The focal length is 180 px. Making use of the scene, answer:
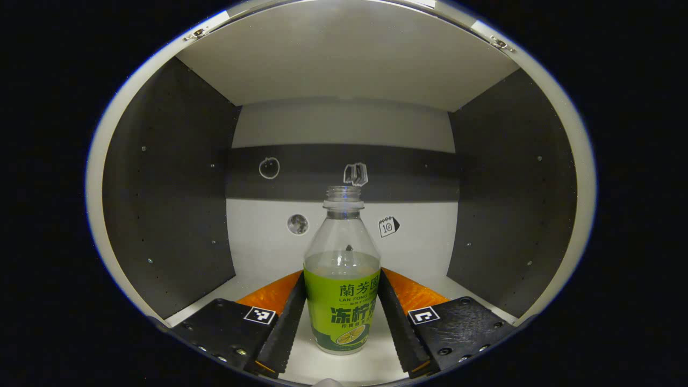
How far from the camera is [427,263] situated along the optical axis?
0.32 m

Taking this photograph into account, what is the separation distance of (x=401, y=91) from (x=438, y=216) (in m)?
0.29

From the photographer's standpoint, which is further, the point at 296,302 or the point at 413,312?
the point at 296,302

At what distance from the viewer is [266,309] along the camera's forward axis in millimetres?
69

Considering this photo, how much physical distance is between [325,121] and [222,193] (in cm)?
25.7

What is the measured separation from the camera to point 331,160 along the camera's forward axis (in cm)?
30.2

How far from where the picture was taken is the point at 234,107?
0.26 metres

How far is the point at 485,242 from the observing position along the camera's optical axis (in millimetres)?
218

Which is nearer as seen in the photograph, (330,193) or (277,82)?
(330,193)

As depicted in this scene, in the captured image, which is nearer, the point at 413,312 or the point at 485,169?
the point at 413,312

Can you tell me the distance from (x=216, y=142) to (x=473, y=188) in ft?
1.59

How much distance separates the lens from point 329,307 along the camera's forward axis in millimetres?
104

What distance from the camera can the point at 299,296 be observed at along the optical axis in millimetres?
107

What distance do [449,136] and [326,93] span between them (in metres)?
0.28

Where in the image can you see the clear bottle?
[342,301]

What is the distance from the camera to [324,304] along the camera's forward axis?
10.5cm

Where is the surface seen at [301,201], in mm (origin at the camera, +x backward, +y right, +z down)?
(-298, -81, 9)

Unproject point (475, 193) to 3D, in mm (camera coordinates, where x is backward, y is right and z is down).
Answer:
(-255, 235, -6)
